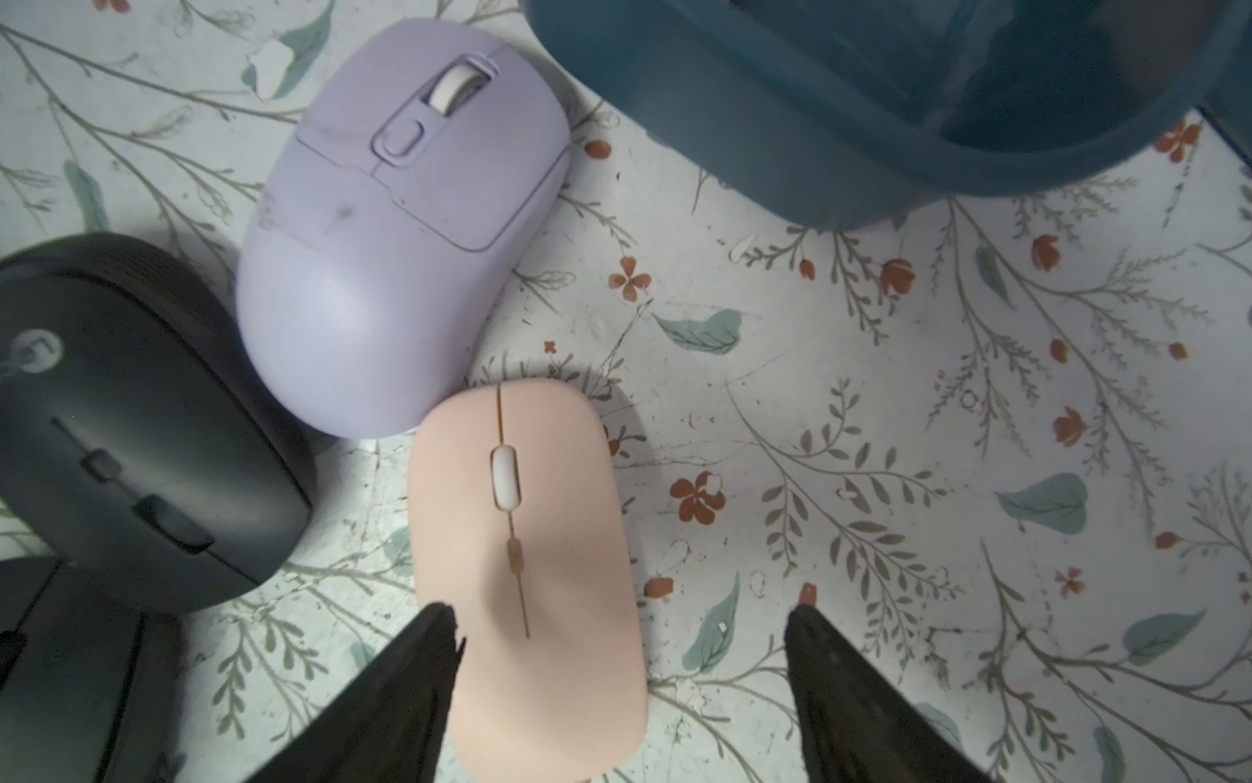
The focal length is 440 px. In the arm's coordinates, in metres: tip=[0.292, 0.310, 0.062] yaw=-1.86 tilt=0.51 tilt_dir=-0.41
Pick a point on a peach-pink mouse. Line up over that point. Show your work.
Peach-pink mouse: at (529, 555)
Going straight down, the gripper lands at: (616, 579)
Error right in the picture: about -0.024 m
Error up in the picture: about 0.007 m
Picture right, in the arm's axes = (cos(yaw), sin(yaw)) = (cos(-1.86), sin(-1.86)) = (-0.285, -0.958)
Picture up, in the arm's axes = (-sin(yaw), cos(yaw)) = (0.958, -0.285)
Move = error right * picture right + error up * picture up = -0.024 * (-0.285, -0.958) + 0.007 * (0.958, -0.285) = (0.014, 0.021) m
New position = tip + move = (0.292, 0.310) + (0.014, 0.021) = (0.306, 0.331) m
Distance to move = sqrt(0.014^2 + 0.021^2) = 0.025 m
Already lined up (within 0.02 m)? 0.025 >= 0.02, so no
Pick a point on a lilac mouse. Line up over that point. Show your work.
Lilac mouse: at (406, 271)
Going straight down, the gripper lands at: (616, 579)
Error right in the picture: about -0.049 m
Error up in the picture: about 0.075 m
Picture right, in the arm's axes = (cos(yaw), sin(yaw)) = (cos(-1.86), sin(-1.86)) = (-0.285, -0.958)
Picture up, in the arm's axes = (-sin(yaw), cos(yaw)) = (0.958, -0.285)
Move = error right * picture right + error up * picture up = -0.049 * (-0.285, -0.958) + 0.075 * (0.958, -0.285) = (0.086, 0.026) m
New position = tip + move = (0.292, 0.310) + (0.086, 0.026) = (0.378, 0.336) m
Distance to move = sqrt(0.086^2 + 0.026^2) = 0.090 m
Already lined up (within 0.02 m)? 0.090 >= 0.02, so no
